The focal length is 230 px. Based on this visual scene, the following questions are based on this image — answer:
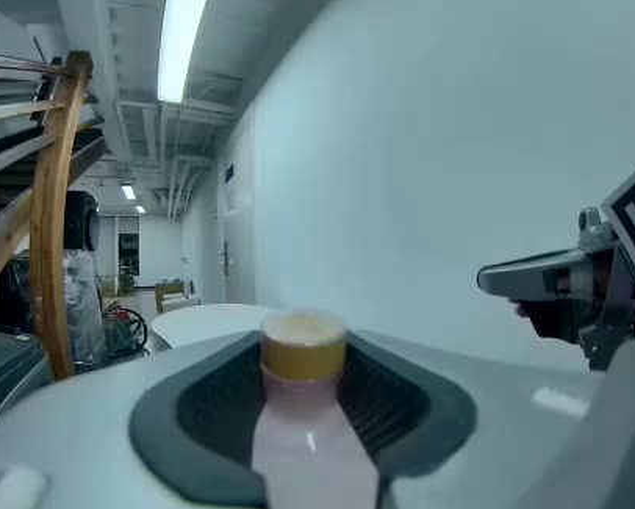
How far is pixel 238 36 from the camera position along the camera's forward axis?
112.0 cm

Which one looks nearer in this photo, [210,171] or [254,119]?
[254,119]

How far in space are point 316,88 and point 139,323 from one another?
112.28 inches

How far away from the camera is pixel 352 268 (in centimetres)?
78.3

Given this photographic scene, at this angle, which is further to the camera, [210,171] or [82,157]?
[210,171]

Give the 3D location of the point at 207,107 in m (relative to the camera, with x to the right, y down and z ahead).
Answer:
(-0.881, -1.165, 1.543)

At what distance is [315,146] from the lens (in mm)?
886

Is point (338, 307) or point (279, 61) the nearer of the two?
point (338, 307)

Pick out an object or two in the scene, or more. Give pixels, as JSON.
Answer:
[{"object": "bottle", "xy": [315, 459]}]

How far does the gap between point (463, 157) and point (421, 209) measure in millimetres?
159

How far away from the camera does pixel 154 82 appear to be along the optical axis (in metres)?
1.361

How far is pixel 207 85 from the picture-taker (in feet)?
5.080

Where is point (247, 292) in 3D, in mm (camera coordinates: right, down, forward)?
(-483, 272, 1629)

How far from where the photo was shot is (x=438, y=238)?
1.759ft

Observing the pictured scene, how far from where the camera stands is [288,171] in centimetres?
106.8

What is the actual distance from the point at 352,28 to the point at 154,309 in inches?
206.95

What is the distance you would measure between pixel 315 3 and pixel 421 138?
3.098 feet

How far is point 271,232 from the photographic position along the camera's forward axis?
1.255 meters
